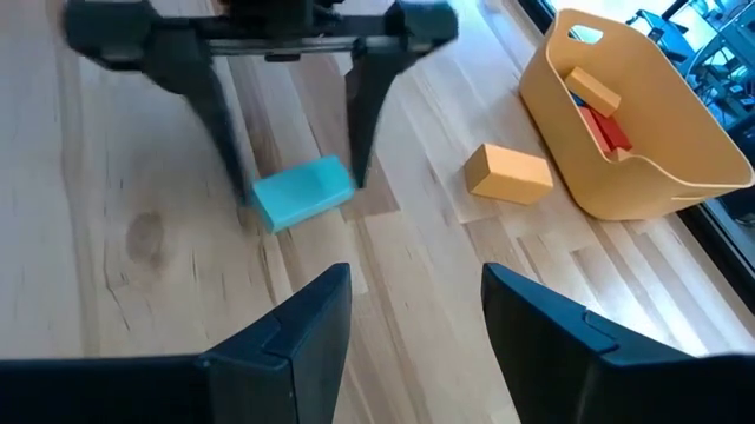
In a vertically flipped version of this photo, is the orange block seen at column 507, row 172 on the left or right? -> right
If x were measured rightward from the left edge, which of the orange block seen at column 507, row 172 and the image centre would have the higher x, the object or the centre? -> the object
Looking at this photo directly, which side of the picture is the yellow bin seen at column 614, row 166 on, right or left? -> right
